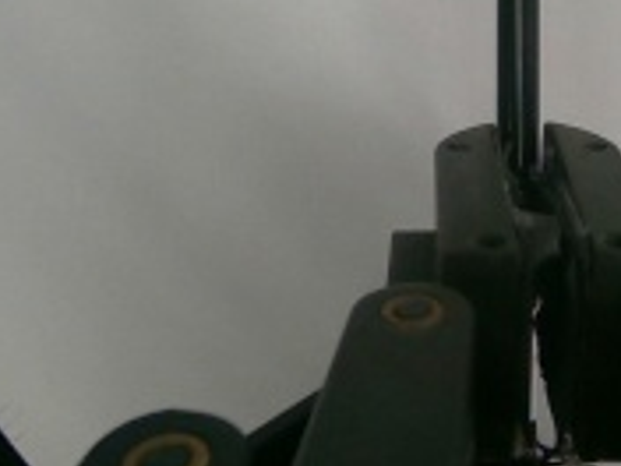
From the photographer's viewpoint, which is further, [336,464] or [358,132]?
[358,132]

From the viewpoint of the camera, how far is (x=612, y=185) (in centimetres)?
8.9

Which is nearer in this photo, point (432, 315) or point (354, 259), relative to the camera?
point (432, 315)

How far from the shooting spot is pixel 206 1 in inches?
6.46

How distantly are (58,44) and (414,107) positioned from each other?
0.080m

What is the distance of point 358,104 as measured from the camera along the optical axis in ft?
0.513

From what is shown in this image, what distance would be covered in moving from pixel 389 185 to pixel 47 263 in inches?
3.12

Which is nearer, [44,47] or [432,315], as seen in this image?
[432,315]

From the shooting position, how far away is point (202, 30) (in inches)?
6.50

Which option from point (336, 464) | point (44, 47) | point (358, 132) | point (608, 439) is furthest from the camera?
point (44, 47)

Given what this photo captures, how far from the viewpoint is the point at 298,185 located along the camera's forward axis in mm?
162

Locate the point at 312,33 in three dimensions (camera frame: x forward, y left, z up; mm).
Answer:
(158, -1, 41)

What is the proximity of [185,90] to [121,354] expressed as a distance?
5.9cm

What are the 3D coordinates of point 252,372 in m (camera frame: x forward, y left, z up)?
(0.170, 0.011, -0.029)

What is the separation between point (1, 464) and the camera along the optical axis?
0.231 m

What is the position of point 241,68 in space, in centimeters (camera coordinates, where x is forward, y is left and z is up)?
(16.3, 1.4, 3.5)

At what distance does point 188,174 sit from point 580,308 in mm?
108

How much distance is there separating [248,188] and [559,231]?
8.8 centimetres

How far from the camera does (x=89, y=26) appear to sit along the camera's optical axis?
0.173 metres

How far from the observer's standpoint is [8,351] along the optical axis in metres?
0.188

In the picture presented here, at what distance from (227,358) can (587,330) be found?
106 mm

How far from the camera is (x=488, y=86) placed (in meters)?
0.147

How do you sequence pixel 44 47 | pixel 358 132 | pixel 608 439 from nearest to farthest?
1. pixel 608 439
2. pixel 358 132
3. pixel 44 47
